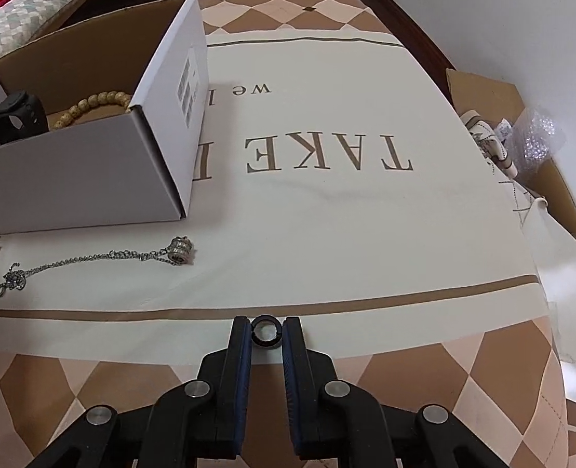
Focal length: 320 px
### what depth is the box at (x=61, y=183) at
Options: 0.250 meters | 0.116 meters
0.116 meters

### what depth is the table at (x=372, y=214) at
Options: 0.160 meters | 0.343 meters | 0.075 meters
0.160 meters

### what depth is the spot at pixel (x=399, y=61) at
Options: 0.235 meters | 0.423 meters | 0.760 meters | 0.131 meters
0.235 meters

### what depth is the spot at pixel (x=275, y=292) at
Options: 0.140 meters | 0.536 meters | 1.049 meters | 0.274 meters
0.140 meters

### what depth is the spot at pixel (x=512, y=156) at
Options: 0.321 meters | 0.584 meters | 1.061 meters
0.584 meters

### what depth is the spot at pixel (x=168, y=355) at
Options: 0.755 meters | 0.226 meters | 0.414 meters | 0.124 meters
0.124 meters

